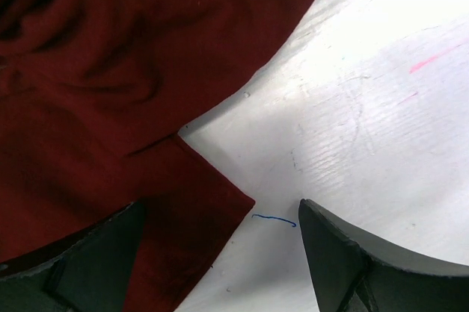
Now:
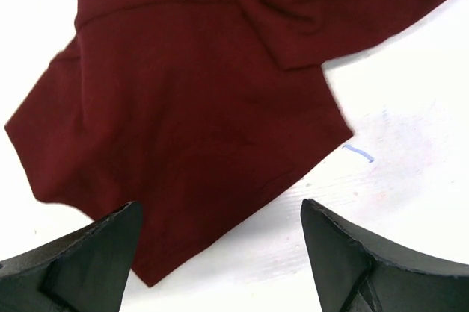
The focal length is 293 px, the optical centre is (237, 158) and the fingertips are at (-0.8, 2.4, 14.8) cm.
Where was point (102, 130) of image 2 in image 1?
out of view
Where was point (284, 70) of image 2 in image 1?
[125, 156]
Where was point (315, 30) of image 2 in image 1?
[145, 97]
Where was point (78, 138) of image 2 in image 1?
out of view
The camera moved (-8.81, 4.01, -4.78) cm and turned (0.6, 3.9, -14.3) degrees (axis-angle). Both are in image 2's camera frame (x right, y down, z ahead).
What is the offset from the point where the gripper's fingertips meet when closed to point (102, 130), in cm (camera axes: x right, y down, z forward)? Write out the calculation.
Same point in image 1: out of view, so can't triangulate
Estimated depth ≈ 16.4 cm
Right of the camera = (x - centre x) · depth / focal length = (102 - 237) · 16.4 / 293 = -7.6 cm
Down from the camera = (y - centre y) · depth / focal length = (130 - 158) · 16.4 / 293 = -1.6 cm
From the fingertips = (right, down, depth) - fingertips = (-7.6, -1.6, 16.4) - (-0.8, 2.4, 14.8) = (-6.8, -4.0, 1.6) cm
Between the fingers? no
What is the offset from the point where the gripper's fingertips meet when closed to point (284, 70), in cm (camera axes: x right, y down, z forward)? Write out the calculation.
Same point in image 1: (125, 156)
Lens distortion: small
Corrected for the turn = (125, 156) rotated by (-0.6, -3.9, 14.3) degrees = (106, 128)
Shift in x = 106 - 284 = -178 px
Pixels from centre = 106 - 237 = -131 px
Depth = (focal length · move right - pixels from centre · move ahead) / shift = (293 · (-8.81) - (-131) · (-4.78)) / (-178) = (-2581.33 - 626.18) / (-178) = -3207.51 / (-178) = 18.0 cm
Right of the camera = (x - centre x) · depth / focal length = (284 - 237) · 18.0 / 293 = 2.9 cm
Down from the camera = (y - centre y) · depth / focal length = (70 - 158) · 18.0 / 293 = -5.4 cm
From the fingertips = (right, down, depth) - fingertips = (2.9, -5.4, 18.0) - (-0.8, 2.4, 14.8) = (3.7, -7.8, 3.2) cm
Between the fingers? no
